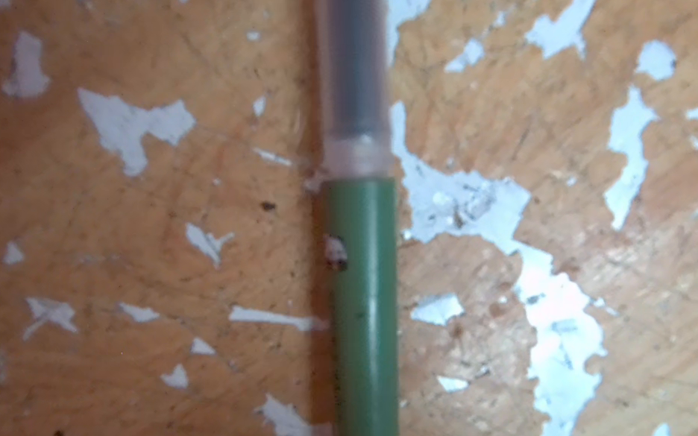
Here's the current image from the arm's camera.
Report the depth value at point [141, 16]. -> 8.4 cm
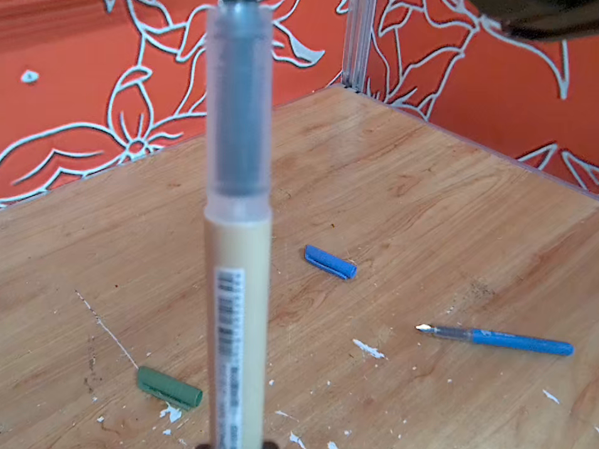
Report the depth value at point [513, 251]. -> 49.5 cm
